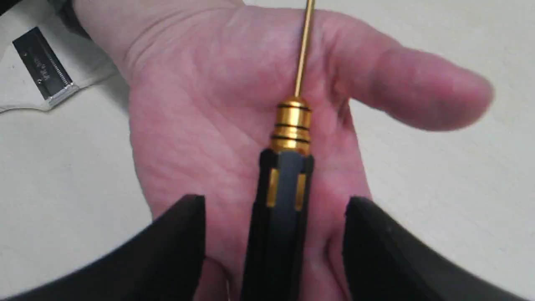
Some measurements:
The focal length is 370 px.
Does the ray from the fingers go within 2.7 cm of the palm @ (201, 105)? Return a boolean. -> false
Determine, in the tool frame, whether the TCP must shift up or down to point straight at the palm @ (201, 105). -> up
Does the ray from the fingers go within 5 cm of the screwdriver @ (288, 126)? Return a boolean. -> true
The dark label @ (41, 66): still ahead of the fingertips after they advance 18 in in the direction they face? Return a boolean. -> false
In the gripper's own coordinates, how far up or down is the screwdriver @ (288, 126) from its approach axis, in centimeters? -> up 3
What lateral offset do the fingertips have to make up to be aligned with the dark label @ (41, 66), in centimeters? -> left 22
